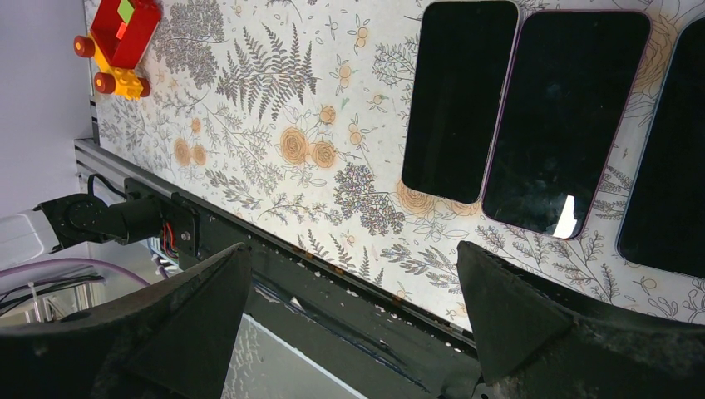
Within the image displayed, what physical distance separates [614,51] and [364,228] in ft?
0.77

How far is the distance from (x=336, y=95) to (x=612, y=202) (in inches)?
9.41

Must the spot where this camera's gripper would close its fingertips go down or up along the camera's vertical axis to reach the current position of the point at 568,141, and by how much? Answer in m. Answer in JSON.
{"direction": "up", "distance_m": 0.060}

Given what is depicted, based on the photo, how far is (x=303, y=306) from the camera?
431 mm

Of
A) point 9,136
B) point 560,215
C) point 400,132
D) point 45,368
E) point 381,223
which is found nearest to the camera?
point 45,368

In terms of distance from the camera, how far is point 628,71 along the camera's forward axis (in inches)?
8.37

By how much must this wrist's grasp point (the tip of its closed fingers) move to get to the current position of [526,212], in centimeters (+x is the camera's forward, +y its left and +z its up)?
(11.4, -12.7, 1.2)

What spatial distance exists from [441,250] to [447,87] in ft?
0.45

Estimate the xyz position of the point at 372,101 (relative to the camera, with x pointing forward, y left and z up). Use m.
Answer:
(0.321, -0.014, 0.091)

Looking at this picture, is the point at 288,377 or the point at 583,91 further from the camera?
the point at 288,377

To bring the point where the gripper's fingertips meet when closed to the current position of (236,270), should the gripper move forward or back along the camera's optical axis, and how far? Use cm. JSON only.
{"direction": "back", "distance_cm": 2.1}

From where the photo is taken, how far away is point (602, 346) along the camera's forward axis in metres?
0.06

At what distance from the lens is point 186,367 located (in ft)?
0.30

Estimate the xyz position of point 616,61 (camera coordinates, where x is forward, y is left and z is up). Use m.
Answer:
(0.215, -0.157, 0.086)

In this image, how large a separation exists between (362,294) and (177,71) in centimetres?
37.4

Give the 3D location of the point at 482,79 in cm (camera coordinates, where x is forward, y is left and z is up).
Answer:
(25.9, -9.2, 9.0)

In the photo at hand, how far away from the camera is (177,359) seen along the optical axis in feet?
0.29

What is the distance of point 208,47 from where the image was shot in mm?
426

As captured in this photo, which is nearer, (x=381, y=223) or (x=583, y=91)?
(x=583, y=91)

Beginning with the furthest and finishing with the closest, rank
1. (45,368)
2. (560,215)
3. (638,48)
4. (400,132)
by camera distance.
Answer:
(400,132) > (560,215) > (638,48) > (45,368)

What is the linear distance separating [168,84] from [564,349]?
0.55 metres

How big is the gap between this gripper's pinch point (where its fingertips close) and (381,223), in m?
0.20

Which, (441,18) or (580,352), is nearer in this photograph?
(580,352)

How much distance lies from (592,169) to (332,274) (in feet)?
0.87

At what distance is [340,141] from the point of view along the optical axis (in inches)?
13.77

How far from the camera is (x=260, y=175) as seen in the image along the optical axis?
0.42 meters

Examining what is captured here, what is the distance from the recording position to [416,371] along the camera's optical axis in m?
0.36
